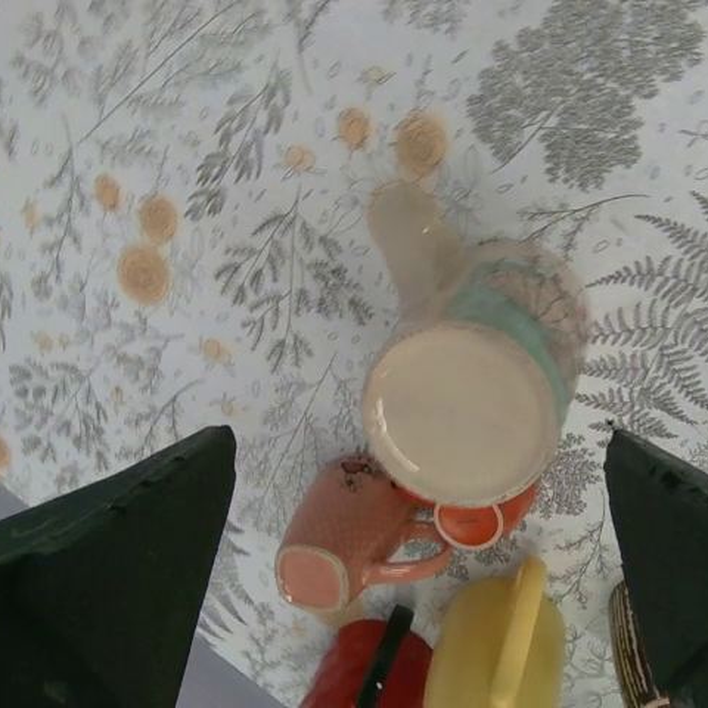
Against the yellow mug at (497, 660), in depth from the camera, the cream mug at (471, 379) is closer.
If the red mug at (376, 663) were picked up and set down at the yellow mug at (497, 660), it would have traveled across the image to the right.
Best lateral move for the gripper to line up with the cream mug at (471, 379): right.
Toward the cream mug at (471, 379), the red mug at (376, 663) must move in the image in this vertical direction: up.
the depth move for the red mug at (376, 663) to reach the cream mug at (471, 379), relative to the camera, is closer
